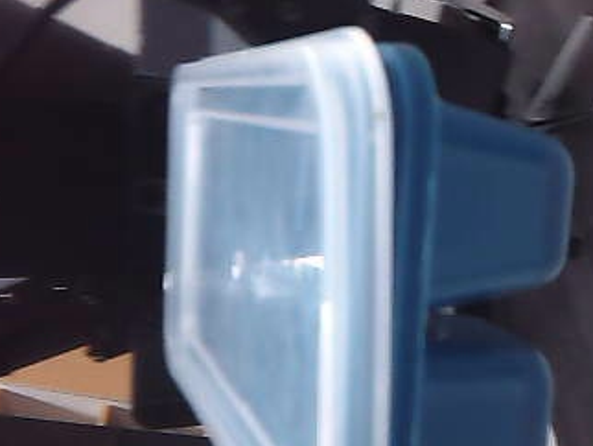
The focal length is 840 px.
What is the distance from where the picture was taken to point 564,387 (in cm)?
214.7

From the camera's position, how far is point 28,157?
0.226 meters

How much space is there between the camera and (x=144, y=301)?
0.785 ft

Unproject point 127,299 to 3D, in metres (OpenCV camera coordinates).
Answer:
(-0.046, 0.021, 0.240)

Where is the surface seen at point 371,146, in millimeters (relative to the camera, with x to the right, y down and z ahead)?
(8, -8, 86)

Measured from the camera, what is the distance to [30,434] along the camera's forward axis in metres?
0.527

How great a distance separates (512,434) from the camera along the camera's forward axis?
102 millimetres

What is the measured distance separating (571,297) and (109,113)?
2174 mm

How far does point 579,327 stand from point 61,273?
2.083 m

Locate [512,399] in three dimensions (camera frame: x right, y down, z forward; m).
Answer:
(0.027, 0.022, 0.102)

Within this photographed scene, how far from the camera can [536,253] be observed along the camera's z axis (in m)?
0.105

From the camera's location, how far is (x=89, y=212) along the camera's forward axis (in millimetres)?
235

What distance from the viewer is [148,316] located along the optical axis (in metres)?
0.238

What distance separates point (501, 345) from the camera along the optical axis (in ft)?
0.338

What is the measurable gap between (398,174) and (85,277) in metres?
0.166
